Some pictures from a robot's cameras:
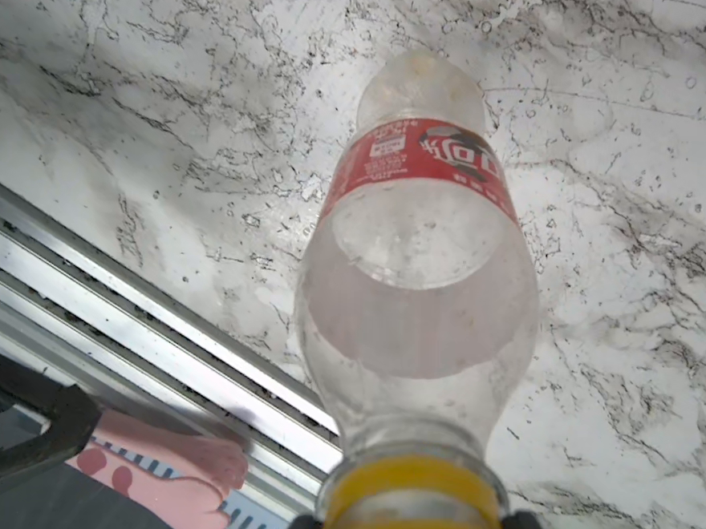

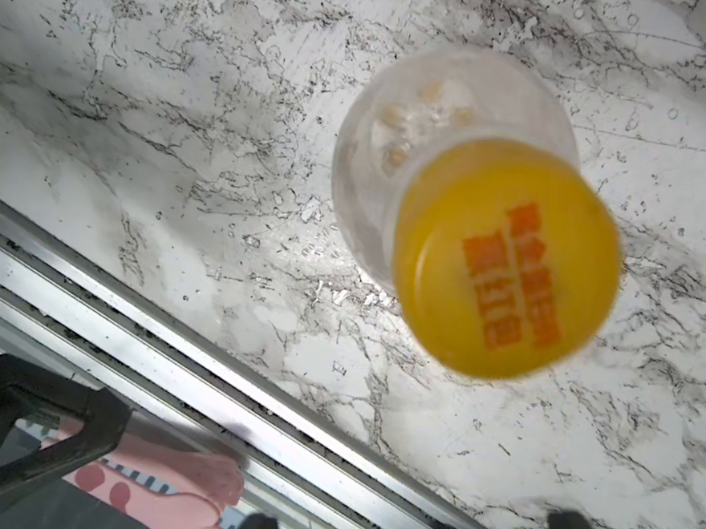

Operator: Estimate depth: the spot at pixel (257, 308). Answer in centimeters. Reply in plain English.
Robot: I'd say 34.2 centimeters.
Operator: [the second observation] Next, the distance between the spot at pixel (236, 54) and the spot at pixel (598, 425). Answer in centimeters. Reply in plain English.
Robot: I'd say 30.4 centimeters.
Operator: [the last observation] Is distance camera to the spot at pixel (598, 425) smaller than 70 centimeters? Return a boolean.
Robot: true
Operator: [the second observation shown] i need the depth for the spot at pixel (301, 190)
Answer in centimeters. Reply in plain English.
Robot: Estimated at 31.4 centimeters.
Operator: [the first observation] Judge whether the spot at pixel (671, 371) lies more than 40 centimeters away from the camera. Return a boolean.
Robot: false
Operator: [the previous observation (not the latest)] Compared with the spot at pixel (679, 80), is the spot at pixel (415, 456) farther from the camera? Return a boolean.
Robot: false
